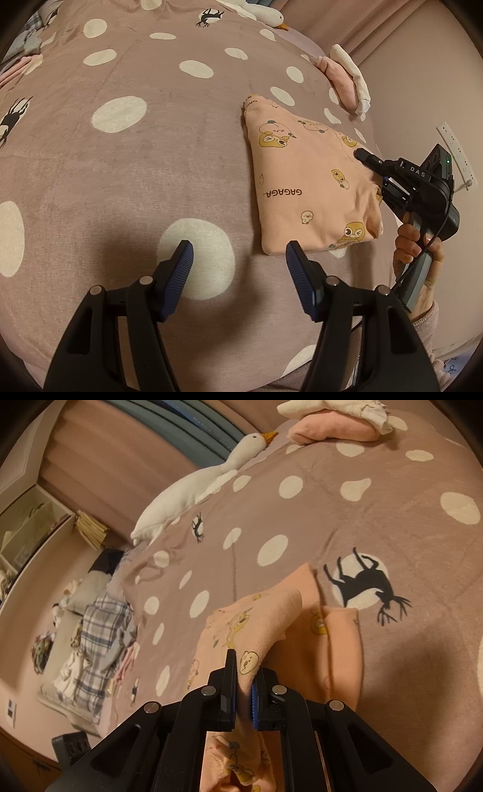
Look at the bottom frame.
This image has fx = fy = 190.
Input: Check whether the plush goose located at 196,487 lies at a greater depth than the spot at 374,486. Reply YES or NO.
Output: YES
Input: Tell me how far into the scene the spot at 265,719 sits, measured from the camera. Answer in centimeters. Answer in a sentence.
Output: The spot at 265,719 has a depth from the camera of 6.5 centimeters.
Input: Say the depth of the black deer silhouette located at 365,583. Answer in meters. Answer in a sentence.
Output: The estimated depth of the black deer silhouette located at 365,583 from the camera is 0.157 meters.
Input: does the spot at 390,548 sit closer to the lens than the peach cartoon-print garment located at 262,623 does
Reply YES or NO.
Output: NO
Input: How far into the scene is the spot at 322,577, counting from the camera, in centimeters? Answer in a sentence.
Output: In this image, the depth of the spot at 322,577 is roughly 20.3 centimeters.
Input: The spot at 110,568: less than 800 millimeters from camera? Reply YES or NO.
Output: NO
